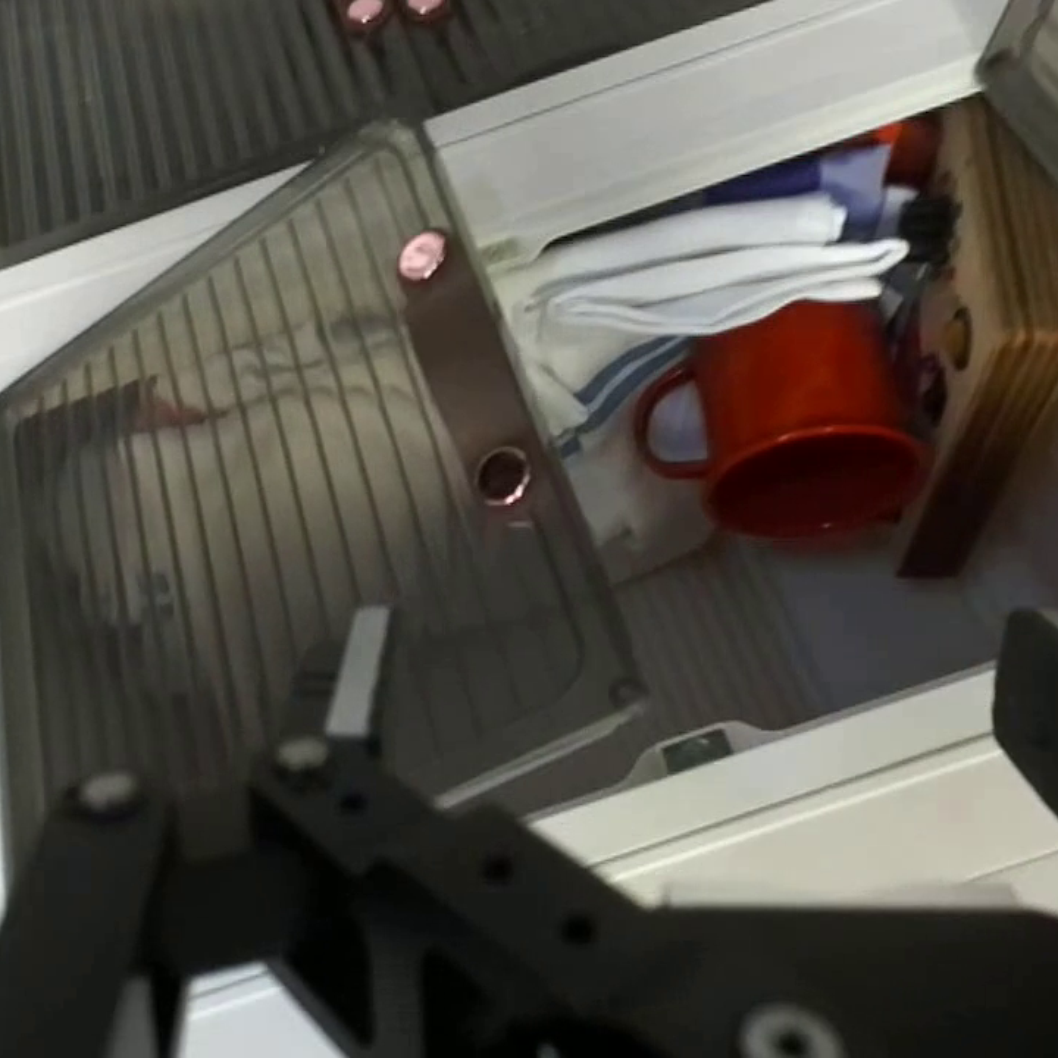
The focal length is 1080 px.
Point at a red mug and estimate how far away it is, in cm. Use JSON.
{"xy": [801, 376], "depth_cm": 43.2}
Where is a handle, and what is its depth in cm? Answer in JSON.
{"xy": [465, 360], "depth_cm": 30.7}
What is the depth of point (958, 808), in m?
0.278
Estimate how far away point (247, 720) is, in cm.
31.3
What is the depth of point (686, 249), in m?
0.410
